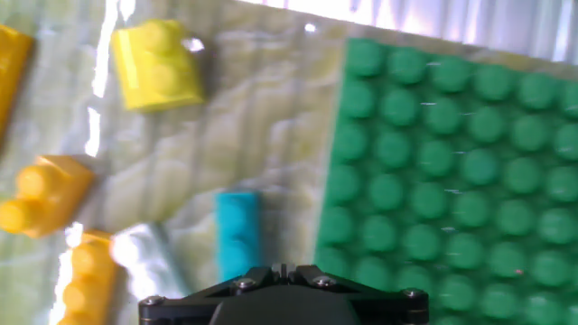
Relative to the camera, the surface at <183, 119> sits at a depth of 36 centimeters.
The estimated depth of the surface at <518, 302> from the camera is 30 centimeters.
The actual distance between the surface at <183, 119> and the surface at <413, 112> is close to 19 centimeters.
From the viewpoint of this photo, the surface at <553, 220> is 30 centimeters away.
Between the surface at <210, 190> and the surface at <237, 213>, the one that lies farther from the camera is the surface at <210, 190>.
